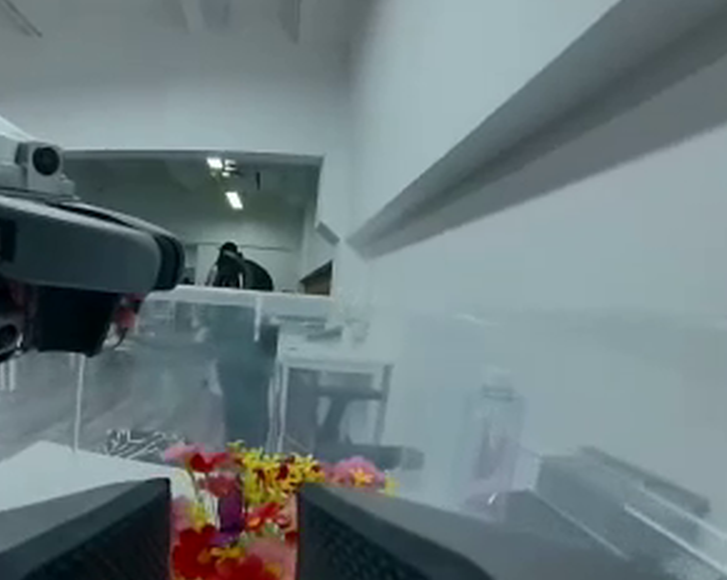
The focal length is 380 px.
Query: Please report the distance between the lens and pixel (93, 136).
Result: approximately 2.46 metres
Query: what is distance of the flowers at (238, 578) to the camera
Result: approximately 0.14 metres
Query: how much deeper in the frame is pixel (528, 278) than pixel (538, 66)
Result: approximately 0.30 metres
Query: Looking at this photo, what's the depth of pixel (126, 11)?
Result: approximately 2.37 metres
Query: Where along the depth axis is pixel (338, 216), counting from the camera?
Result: approximately 2.92 metres
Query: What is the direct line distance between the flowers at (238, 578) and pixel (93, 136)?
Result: approximately 3.46 metres
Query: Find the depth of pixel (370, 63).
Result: approximately 2.14 metres
